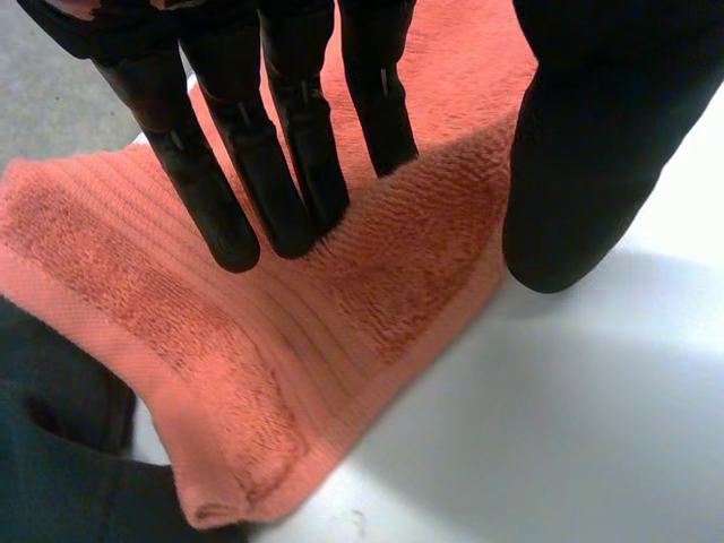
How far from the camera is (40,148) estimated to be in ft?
1.68

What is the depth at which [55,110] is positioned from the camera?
1.693 feet

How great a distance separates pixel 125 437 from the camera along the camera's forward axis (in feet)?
0.58

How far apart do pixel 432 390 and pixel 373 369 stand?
18mm

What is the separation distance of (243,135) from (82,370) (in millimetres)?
122

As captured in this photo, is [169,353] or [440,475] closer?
[440,475]

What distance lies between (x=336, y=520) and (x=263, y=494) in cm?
2.2

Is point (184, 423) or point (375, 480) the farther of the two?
point (184, 423)

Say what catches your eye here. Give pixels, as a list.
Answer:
- flat towel (373, 284)

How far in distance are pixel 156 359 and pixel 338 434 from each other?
6.5 cm

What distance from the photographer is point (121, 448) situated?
173mm

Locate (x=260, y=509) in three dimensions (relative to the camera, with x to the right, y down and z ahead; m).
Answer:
(-0.027, 0.061, 0.114)

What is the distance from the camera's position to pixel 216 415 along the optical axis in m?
0.13

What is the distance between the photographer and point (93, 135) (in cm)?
54.5

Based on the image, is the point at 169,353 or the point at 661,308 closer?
the point at 661,308

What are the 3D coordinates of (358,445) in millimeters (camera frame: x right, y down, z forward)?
(-1, 44, 115)

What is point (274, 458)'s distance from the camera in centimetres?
11.8

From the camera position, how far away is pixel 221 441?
125mm
